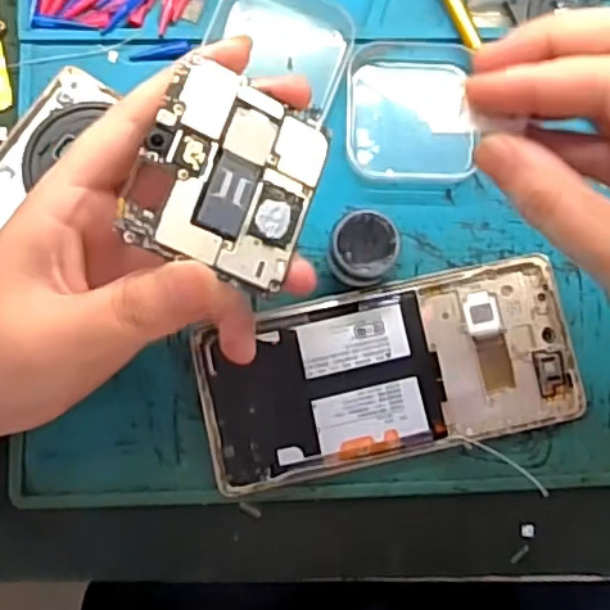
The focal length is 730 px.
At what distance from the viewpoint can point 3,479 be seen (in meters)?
0.32

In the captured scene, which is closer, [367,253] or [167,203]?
[167,203]

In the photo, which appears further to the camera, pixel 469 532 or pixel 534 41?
pixel 469 532

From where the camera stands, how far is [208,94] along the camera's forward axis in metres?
0.24

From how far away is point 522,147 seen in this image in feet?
0.74

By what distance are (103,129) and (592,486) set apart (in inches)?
9.97

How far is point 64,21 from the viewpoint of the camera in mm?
336

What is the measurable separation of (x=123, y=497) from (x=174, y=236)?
14.7 cm

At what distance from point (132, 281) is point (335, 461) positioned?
0.13m

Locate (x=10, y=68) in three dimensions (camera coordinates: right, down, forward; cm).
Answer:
(-13.5, -10.9, 33.8)

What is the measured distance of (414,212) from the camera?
335 millimetres

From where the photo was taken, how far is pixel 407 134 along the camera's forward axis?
0.34 metres

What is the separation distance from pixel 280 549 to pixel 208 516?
3.4 centimetres

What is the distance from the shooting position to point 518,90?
0.731 feet

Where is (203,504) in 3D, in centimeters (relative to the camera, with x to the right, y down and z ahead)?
(-4.4, 8.7, 32.6)

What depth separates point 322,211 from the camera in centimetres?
33.2

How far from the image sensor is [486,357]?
327 mm

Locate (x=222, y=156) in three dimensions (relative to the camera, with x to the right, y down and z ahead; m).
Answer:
(-0.027, -0.049, 0.239)

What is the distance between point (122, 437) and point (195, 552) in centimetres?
5.9

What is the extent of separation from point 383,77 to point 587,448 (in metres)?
0.19

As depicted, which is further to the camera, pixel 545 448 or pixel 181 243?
pixel 545 448
